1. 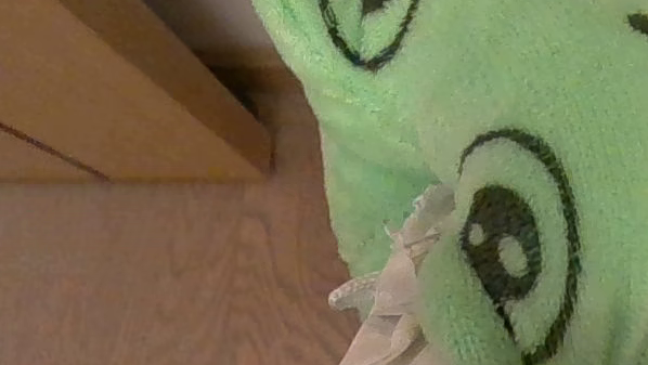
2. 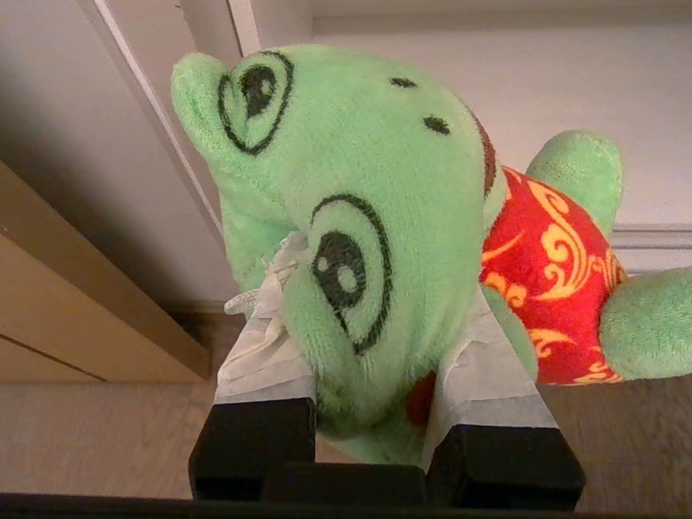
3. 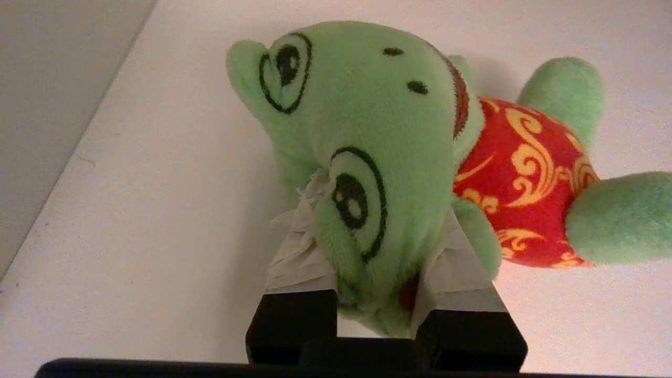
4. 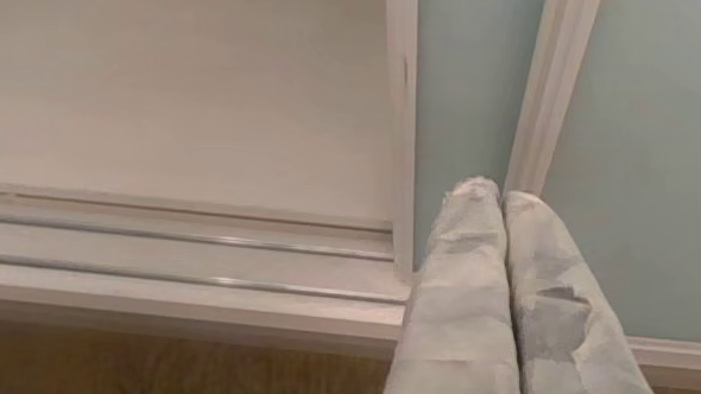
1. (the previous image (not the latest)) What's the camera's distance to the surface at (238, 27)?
Its depth is about 19.7 cm.
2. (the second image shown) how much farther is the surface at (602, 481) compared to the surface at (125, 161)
The surface at (602, 481) is 23.4 cm farther back.
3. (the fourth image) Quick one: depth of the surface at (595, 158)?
Roughly 40.7 cm from the viewpoint.
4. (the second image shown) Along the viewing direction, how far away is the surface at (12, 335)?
Close to 46.7 cm.
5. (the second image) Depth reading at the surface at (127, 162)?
Looks like 38.9 cm.
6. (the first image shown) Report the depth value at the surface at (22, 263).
The surface at (22, 263) sits about 73.1 cm away.
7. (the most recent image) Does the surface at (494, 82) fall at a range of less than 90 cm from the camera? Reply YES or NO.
YES
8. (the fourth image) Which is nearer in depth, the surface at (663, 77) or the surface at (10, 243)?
It looks like the surface at (663, 77) is nearer.
